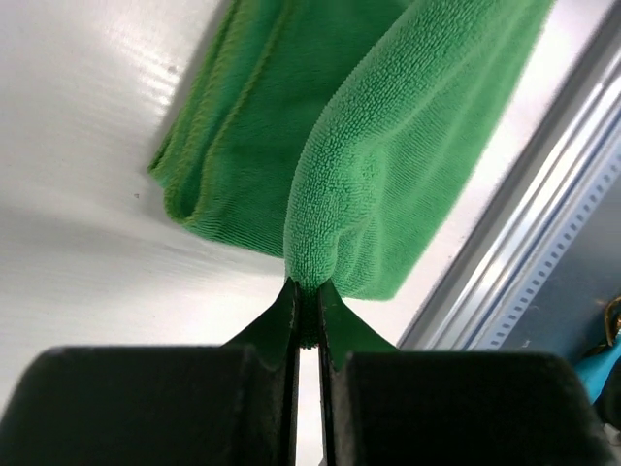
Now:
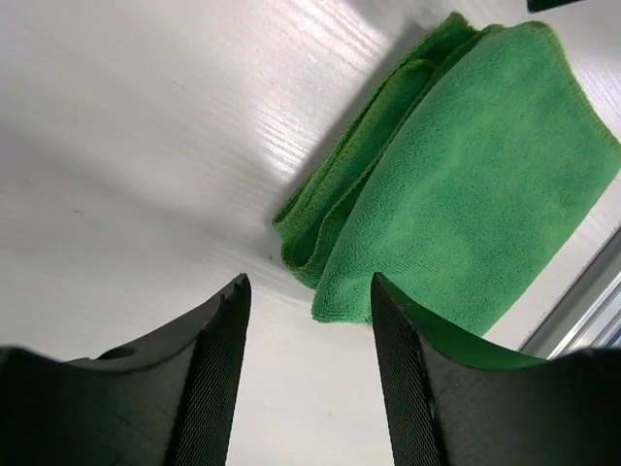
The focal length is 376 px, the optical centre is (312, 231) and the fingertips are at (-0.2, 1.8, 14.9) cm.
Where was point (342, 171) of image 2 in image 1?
[218, 94]
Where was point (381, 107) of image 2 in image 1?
[252, 6]
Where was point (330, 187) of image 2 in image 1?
[209, 117]
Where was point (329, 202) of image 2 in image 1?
[211, 135]
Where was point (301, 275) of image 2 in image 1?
[192, 227]
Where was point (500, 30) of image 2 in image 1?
out of view
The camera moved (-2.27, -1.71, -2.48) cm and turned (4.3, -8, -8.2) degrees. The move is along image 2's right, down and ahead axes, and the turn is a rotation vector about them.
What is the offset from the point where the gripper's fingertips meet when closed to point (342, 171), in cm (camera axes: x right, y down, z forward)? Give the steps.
In image 1: (218, 94)
Lens distortion: small
Corrected for the turn = (218, 94) rotated by (-4.3, 8, 8.2) degrees = (291, 120)
Shift in x = 291 − 342 = -51 px
Pixels from centre = 291 − 312 = -21 px
Depth = (focal length × move right − pixels from centre × move ahead) / shift = (376 × (-2.27) − (-21) × (-2.48)) / (-51) = (-853.52 − 52.08) / (-51) = -905.6 / (-51) = 17.8 cm
Right of the camera = (x − centre x) × depth / focal length = (342 − 312) × 17.8 / 376 = 1.4 cm
Down from the camera = (y − centre y) × depth / focal length = (171 − 231) × 17.8 / 376 = -2.8 cm
From the fingertips = (right, down, depth) − fingertips = (1.4, -2.8, 17.8) − (-0.2, 1.8, 14.9) = (1.6, -4.6, 2.9) cm
If I closed now, would that point be between the fingertips? no
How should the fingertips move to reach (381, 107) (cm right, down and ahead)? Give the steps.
In image 1: (252, 6)
Lens distortion: small
Corrected for the turn = (252, 6) rotated by (-4.3, 8, 8.2) degrees = (335, 42)
Shift in y = 42 − 107 = -65 px
Pixels from centre = 42 − 231 = -189 px
Depth = (focal length × move down − pixels from centre × move ahead) / shift = (376 × (-1.71) − (-189) × (-2.48)) / (-65) = (-642.96 − 468.72) / (-65) = -1111.68 / (-65) = 17.1 cm
Right of the camera = (x − centre x) × depth / focal length = (381 − 312) × 17.1 / 376 = 3.1 cm
Down from the camera = (y − centre y) × depth / focal length = (107 − 231) × 17.1 / 376 = -5.6 cm
From the fingertips = (right, down, depth) − fingertips = (3.1, -5.6, 17.1) − (-0.2, 1.8, 14.9) = (3.3, -7.4, 2.2) cm
If I closed now, would that point be between the fingertips? no
